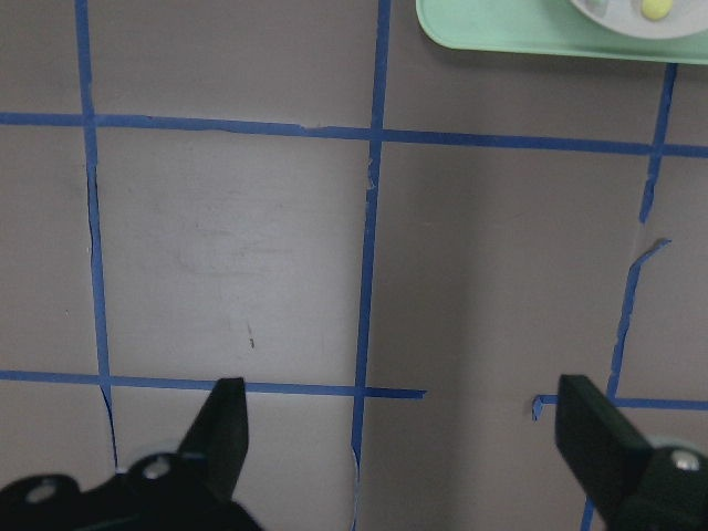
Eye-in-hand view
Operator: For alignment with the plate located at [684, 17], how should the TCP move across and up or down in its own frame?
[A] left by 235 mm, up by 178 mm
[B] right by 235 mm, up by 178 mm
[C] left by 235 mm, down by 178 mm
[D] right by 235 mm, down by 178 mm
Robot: [B]
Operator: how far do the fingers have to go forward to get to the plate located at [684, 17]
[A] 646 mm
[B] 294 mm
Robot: [B]
